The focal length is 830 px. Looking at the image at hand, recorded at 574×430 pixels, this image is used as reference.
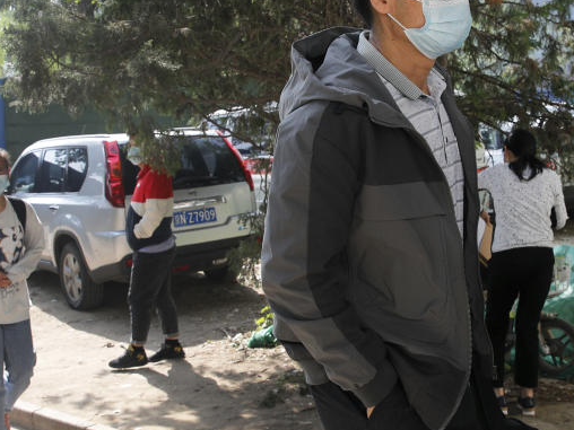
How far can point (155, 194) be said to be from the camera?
6851mm

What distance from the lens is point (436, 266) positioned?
204 centimetres

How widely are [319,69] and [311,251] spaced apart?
55cm

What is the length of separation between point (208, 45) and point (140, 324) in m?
2.41

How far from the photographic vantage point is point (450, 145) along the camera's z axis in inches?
95.0

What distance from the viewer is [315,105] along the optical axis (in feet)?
6.83

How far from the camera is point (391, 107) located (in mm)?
2082

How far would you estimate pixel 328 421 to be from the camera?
83.6 inches

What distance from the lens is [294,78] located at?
2.29 m

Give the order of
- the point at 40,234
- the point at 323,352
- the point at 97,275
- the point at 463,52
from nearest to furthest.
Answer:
the point at 323,352 → the point at 40,234 → the point at 463,52 → the point at 97,275

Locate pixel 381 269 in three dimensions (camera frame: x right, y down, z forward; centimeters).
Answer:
(23, 13, 204)

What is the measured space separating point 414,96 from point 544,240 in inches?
136

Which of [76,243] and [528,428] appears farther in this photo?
[76,243]

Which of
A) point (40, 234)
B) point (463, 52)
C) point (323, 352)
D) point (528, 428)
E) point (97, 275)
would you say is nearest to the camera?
point (323, 352)

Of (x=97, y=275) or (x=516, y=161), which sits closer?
(x=516, y=161)

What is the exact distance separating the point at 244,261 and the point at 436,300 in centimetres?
463

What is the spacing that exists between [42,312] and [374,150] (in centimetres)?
782

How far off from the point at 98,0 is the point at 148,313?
2618mm

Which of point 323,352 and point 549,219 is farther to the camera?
point 549,219

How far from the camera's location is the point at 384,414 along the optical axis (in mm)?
2013

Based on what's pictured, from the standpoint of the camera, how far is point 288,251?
201 centimetres

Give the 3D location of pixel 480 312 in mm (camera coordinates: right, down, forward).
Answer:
(537, 271, 2336)

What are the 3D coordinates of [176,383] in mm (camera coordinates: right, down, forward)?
(-874, 1335, 6514)
